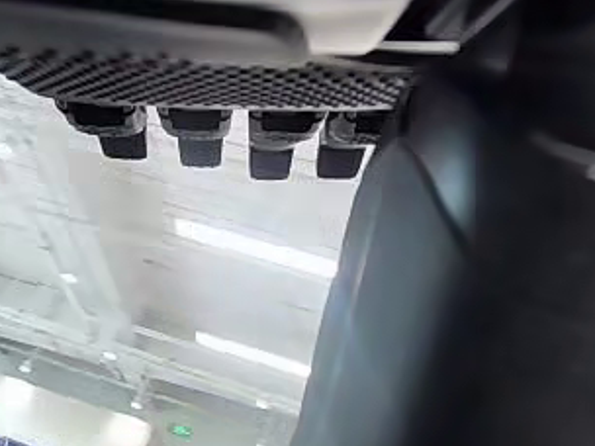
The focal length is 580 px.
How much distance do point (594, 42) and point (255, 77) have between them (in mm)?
34

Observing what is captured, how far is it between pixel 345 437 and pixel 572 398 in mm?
21

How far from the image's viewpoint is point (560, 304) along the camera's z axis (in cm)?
4.6

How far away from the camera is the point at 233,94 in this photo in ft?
0.253

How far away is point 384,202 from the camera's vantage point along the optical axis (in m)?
0.054

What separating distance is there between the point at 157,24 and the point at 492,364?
0.133 feet

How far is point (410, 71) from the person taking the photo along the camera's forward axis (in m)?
0.062

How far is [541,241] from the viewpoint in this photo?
0.152 feet

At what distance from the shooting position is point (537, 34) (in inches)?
1.87

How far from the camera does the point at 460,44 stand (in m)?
0.054

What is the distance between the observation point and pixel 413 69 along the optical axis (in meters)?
0.061

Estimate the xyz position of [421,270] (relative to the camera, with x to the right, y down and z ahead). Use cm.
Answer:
(1.1, 0.4, 5.1)

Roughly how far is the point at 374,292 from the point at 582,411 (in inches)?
0.74

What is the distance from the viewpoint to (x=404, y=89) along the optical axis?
58 millimetres

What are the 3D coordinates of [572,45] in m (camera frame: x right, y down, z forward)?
(0.021, -0.013, 0.047)

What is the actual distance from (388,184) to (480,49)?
0.044 ft

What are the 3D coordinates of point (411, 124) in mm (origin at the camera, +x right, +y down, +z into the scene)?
(10, -9, 53)
